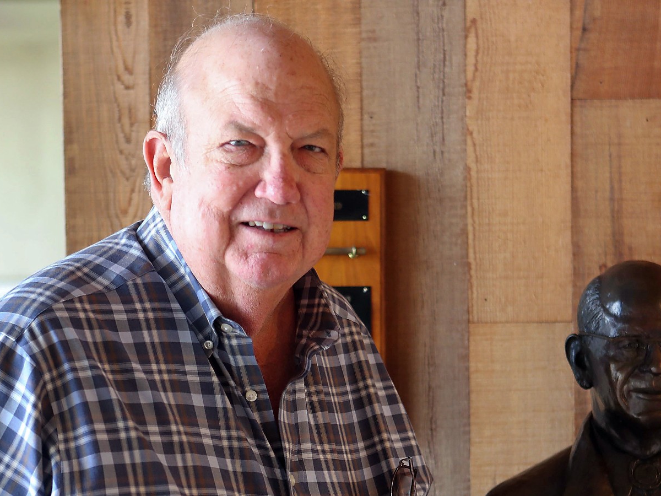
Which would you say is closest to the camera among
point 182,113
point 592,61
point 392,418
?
point 182,113

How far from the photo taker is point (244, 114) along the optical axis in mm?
932

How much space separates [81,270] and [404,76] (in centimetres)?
91

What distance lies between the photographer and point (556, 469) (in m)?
1.28

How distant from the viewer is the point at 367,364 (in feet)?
3.91

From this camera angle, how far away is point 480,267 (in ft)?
5.38

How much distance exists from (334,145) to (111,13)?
84cm

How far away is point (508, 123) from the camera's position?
1.63m

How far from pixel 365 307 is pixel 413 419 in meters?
0.26

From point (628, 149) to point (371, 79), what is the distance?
54cm

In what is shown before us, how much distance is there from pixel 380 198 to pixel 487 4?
0.46 metres

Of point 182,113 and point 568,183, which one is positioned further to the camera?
point 568,183

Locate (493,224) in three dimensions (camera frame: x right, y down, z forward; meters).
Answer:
(0.33, -0.05, 1.63)

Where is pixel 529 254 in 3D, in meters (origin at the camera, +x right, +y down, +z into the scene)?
(0.41, 0.01, 1.63)

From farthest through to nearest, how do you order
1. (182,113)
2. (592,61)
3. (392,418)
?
(592,61), (392,418), (182,113)

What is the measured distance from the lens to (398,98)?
1636mm

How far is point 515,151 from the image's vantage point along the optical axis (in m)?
1.63

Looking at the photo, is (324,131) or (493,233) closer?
(324,131)

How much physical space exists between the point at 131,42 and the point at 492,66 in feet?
2.42

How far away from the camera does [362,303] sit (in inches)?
62.7

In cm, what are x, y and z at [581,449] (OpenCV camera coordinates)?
(40, 32, 126)

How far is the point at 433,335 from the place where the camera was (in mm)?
1645

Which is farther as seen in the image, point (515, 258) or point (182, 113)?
point (515, 258)
